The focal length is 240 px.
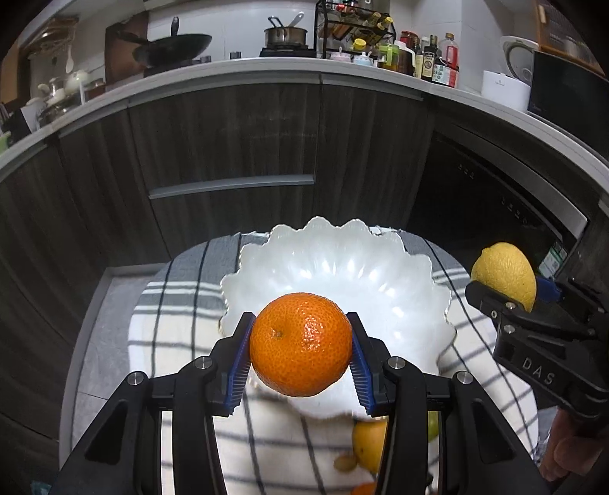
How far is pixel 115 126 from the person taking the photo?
50.0cm

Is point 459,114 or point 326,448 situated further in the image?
point 459,114

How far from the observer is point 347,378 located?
0.242 meters

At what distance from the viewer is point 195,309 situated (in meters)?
0.309

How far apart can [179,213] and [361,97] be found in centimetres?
72.4

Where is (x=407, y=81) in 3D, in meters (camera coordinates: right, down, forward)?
(0.321, -0.521, 0.556)

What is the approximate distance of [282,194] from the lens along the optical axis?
2.614 feet

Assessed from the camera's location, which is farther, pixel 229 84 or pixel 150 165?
pixel 150 165

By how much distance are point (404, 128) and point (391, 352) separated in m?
0.724

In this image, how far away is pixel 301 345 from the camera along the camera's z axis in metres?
0.082

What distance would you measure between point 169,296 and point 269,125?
1.812 feet

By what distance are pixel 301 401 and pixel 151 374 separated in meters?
0.195

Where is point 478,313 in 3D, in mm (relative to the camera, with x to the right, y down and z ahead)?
(299, 109, 316)

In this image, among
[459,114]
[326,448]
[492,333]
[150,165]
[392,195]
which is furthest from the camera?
[392,195]

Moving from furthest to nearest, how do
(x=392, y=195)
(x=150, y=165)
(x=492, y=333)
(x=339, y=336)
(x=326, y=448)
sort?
(x=392, y=195) > (x=150, y=165) > (x=492, y=333) > (x=326, y=448) > (x=339, y=336)

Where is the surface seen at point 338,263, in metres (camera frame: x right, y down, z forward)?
(0.053, 0.025, 0.368)

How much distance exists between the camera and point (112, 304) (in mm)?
799

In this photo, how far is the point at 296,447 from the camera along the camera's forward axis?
18.3 cm

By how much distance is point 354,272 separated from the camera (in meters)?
0.363

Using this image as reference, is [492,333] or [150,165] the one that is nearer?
[492,333]

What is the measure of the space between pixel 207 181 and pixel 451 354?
0.791 meters

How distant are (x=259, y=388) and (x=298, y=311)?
200mm

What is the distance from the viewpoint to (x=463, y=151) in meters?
0.543
